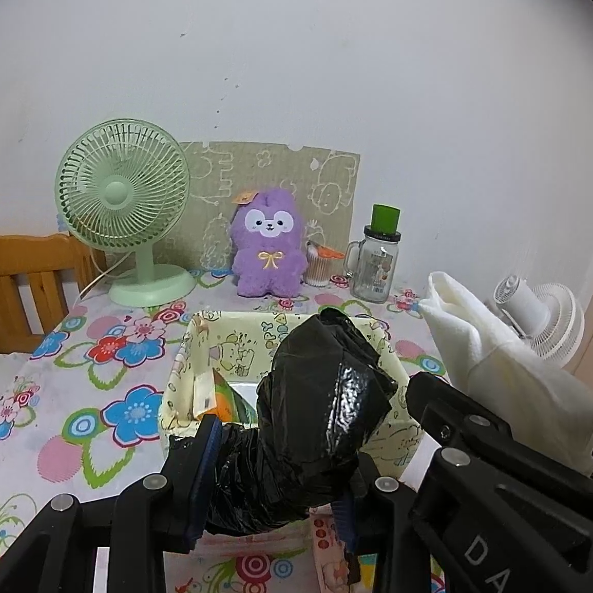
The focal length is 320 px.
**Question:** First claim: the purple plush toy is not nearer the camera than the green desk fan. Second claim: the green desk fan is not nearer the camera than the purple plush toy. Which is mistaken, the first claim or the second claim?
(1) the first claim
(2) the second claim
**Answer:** (2) the second claim

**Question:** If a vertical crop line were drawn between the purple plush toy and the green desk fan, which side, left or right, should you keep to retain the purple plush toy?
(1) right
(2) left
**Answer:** (1) right

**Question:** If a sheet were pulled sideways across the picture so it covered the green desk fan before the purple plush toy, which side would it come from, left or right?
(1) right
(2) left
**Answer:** (2) left

